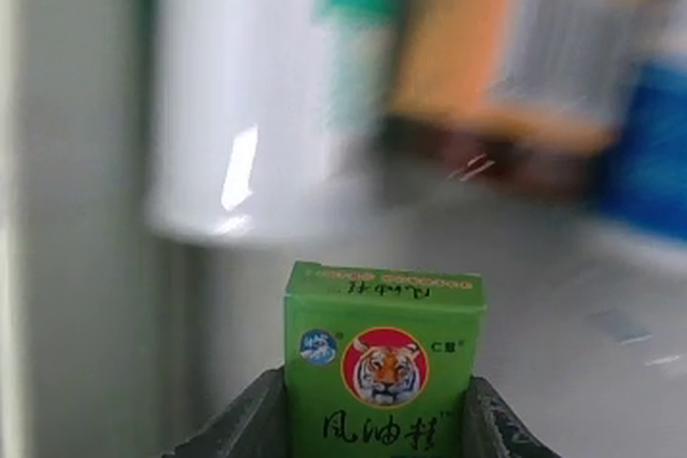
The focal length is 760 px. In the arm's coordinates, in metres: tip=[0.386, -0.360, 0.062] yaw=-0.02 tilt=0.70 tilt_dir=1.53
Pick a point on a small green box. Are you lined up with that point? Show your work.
Small green box: at (381, 343)
Going straight down, the gripper lands at: (381, 390)
Gap right in the image ≈ 0.001 m
Gap up in the image ≈ 0.014 m
Image right, in the arm's axes = (cos(yaw), sin(yaw)) = (cos(-0.02), sin(-0.02)) = (1.000, -0.020)
Image up, in the arm's axes = (-sin(yaw), cos(yaw)) = (0.020, 1.000)
Move = gap right * image right + gap up * image up = 0.001 * (1.000, -0.020) + 0.014 * (0.020, 1.000) = (0.001, 0.014) m
Target = tip + move = (0.386, -0.360) + (0.001, 0.014) = (0.387, -0.346) m
Length of the move = sqrt(0.001^2 + 0.014^2) = 0.014 m
Lined up (within 0.02 m)? 0.014 < 0.02, so yes
